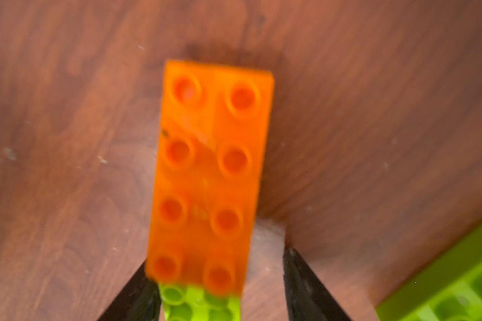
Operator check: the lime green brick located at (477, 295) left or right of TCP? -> Right
